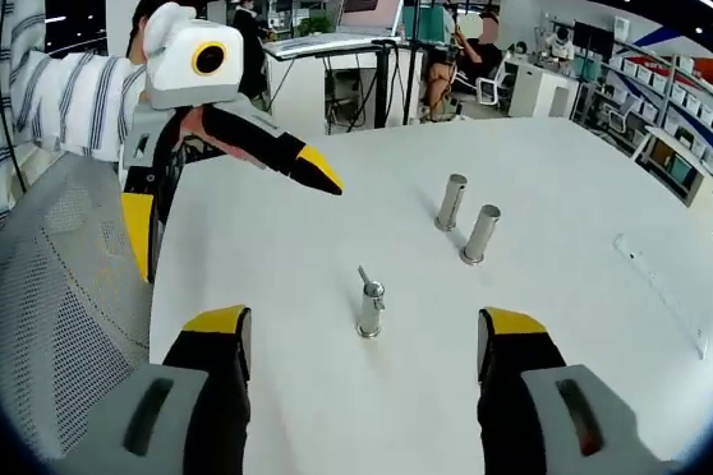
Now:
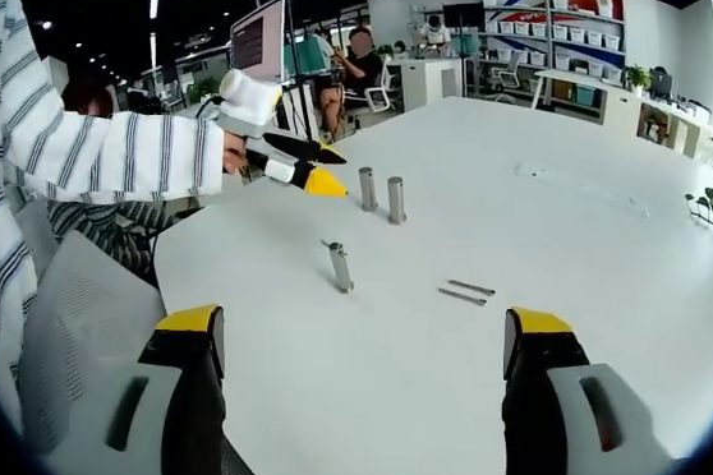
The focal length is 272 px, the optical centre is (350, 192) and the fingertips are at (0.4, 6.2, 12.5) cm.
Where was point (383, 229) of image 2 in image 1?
[451, 262]
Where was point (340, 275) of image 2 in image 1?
[366, 318]
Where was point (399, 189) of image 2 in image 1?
[491, 224]
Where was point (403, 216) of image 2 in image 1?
[479, 256]
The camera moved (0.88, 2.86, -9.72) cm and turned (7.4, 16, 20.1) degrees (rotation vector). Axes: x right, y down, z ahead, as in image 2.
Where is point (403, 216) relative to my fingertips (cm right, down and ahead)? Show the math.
Same point in image 1: (479, 256)
Lens distortion: large, but it mostly cancels out here
With the camera's turn undone = (479, 256) rotated by (-7.4, -16, -20.1) degrees = (417, 253)
Shift in y = 253 - 216 = 37 px
Pixels from centre = 253 - 192 = 61 px
Depth = (focal length × move down - pixels from centre × move ahead) / shift = (272 × 2.86 - 61 × (-9.72)) / 37 = (777.92 - (-592.92)) / 37 = 1370.84 / 37 = 37.0 cm
Right of the camera = (x - centre x) × depth / focal length = (403 - 350) × 37.0 / 272 = 7.2 cm
Down from the camera = (y - centre y) × depth / focal length = (216 - 192) × 37.0 / 272 = 3.3 cm
From the fingertips = (right, down, depth) - fingertips = (7.2, 3.3, 37.0) - (0.4, 6.2, 12.5) = (6.8, -2.9, 24.5) cm
Is that point where the fingertips would close? no
